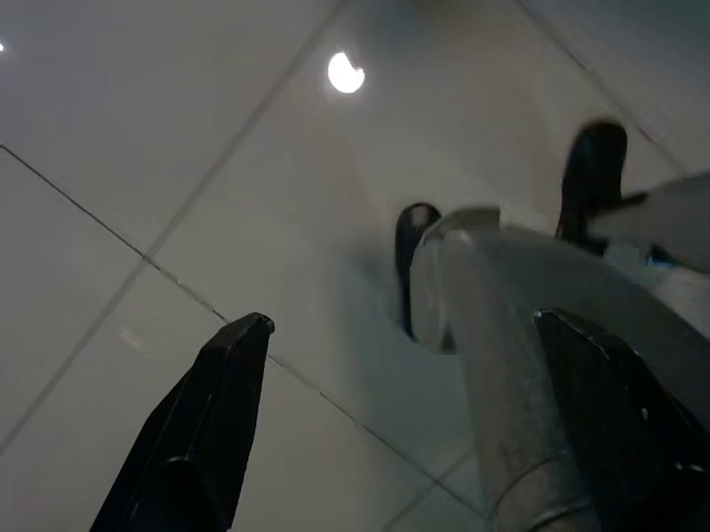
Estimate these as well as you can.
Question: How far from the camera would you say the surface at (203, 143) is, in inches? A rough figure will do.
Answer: About 22 in

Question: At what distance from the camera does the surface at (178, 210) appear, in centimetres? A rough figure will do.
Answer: About 58 cm

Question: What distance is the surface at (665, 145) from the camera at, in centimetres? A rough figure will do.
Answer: About 60 cm

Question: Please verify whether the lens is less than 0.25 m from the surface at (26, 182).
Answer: No

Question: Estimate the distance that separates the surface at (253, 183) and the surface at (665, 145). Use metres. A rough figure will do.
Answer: About 0.54 m

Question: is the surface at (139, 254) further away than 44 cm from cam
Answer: Yes

